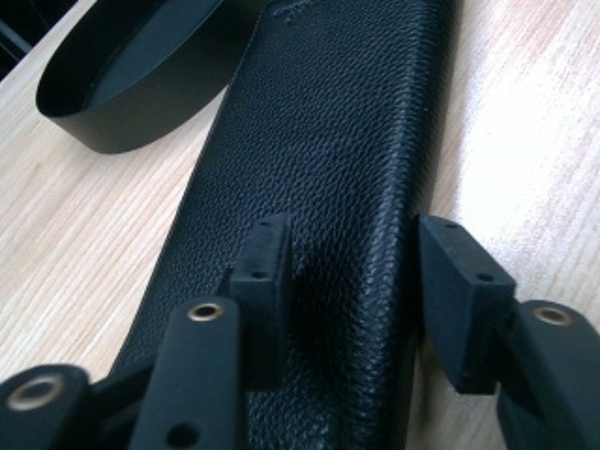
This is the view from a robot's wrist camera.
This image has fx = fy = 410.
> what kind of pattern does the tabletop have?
light wood grain
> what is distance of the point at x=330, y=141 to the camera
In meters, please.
~0.124 metres.
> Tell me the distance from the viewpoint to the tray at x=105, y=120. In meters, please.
~0.209 metres.
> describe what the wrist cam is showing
Dark gripper fingers are positioned around the edge of a black item with a leather-like surface, with a dark rounded container nearby on a light wood-look table.
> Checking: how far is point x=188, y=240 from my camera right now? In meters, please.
~0.138 metres.
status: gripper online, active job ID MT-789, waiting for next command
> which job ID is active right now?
The active job ID is MT-789.
